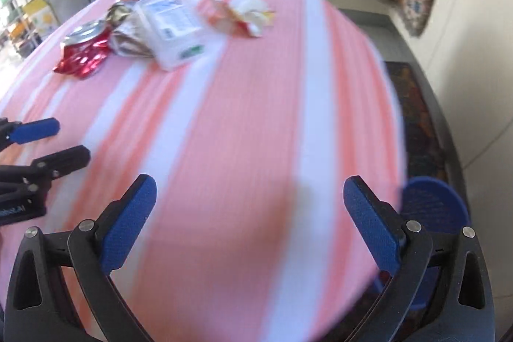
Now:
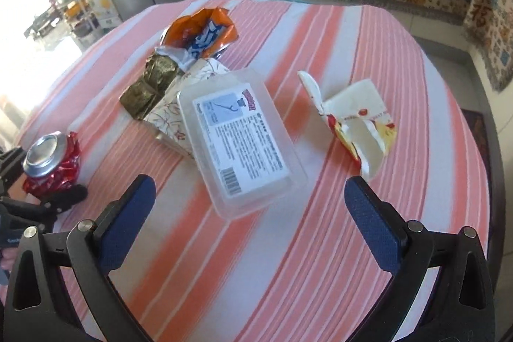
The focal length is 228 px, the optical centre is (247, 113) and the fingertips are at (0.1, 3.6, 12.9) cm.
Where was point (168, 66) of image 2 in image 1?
[124, 12]
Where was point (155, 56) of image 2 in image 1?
[115, 7]
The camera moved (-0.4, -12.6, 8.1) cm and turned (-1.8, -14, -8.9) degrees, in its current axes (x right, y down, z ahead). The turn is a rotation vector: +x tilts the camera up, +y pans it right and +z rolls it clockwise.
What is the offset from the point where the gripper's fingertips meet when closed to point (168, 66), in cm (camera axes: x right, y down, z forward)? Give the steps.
In image 1: (124, 12)
Lens distortion: too large to triangulate
Depth ≈ 21.3 cm
Right of the camera ≈ -7.8 cm
Down from the camera ≈ -4.7 cm
From the fingertips = (right, down, depth) - fingertips = (-7.8, -4.7, 21.3) - (0.1, 3.6, 12.9) = (-7.9, -8.3, 8.4) cm
If I closed now, would that point be between the fingertips? no
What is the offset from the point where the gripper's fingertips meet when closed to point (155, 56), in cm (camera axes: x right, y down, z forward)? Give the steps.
In image 1: (115, 7)
Lens distortion: too large to triangulate
Depth ≈ 21.1 cm
Right of the camera ≈ -9.3 cm
Down from the camera ≈ -5.7 cm
From the fingertips = (right, down, depth) - fingertips = (-9.3, -5.7, 21.1) - (0.1, 3.6, 12.9) = (-9.4, -9.3, 8.2) cm
If I closed now, would that point be between the fingertips? no
